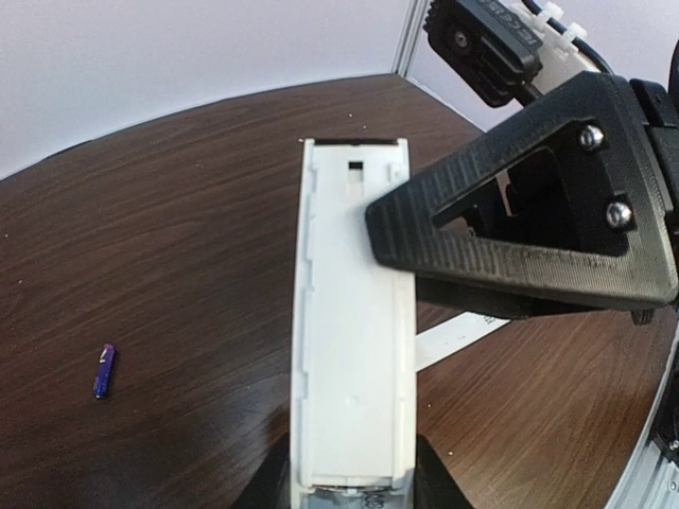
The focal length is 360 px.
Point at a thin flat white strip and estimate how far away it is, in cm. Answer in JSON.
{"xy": [456, 337], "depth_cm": 30.3}
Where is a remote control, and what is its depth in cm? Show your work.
Position in the image: (355, 350)
Opposite edges: (292, 323), (416, 323)
Size in pixels = 416 - 292 = 124 px
True size ~ 2.9 cm
Depth = focal length * true size / size in pixels = 360 * 2.9 / 124 = 8.4 cm
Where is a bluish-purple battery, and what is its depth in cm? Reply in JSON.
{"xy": [103, 371], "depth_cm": 22.0}
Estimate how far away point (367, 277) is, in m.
0.084
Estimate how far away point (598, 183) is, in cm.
7.4
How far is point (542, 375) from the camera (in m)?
0.293
